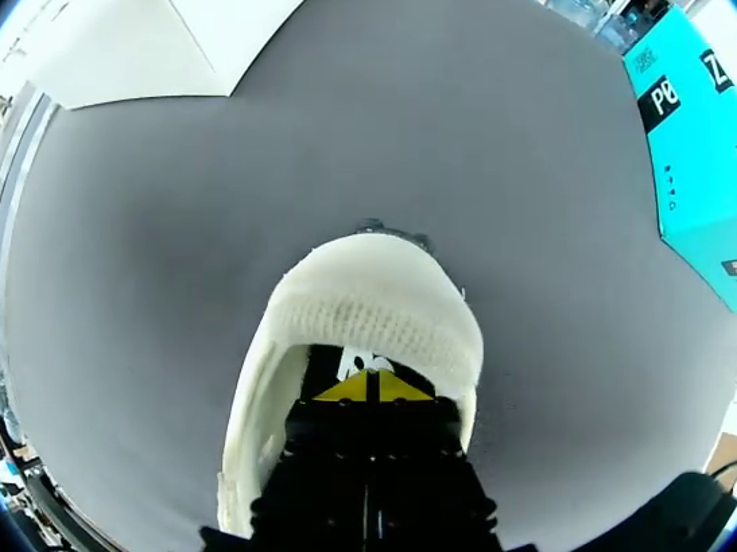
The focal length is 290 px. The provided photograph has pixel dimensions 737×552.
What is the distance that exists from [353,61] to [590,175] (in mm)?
209

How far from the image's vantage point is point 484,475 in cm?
15.0

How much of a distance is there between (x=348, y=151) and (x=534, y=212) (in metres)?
0.129

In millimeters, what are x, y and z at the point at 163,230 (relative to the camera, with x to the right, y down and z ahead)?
(-147, -31, 163)

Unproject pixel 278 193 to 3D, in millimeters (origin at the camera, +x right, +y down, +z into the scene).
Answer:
(-56, -51, 164)

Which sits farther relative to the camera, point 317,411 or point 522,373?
point 522,373

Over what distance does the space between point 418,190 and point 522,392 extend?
0.480 feet

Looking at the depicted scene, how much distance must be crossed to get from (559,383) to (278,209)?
8.68 inches

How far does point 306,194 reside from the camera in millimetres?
164

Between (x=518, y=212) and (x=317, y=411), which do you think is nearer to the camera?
(x=317, y=411)

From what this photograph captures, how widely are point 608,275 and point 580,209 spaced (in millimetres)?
56

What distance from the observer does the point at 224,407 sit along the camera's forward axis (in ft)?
0.508

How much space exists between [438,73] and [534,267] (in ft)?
0.521

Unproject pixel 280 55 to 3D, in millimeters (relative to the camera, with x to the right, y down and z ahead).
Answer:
(-73, -179, 172)

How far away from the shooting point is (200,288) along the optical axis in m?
0.160

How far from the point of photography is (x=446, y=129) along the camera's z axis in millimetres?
167

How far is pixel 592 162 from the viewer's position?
16.6 centimetres

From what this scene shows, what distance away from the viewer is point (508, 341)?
6.17 inches

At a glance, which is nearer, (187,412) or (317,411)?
(317,411)

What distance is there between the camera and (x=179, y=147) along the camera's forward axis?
16.7 cm

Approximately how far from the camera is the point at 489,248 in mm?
161
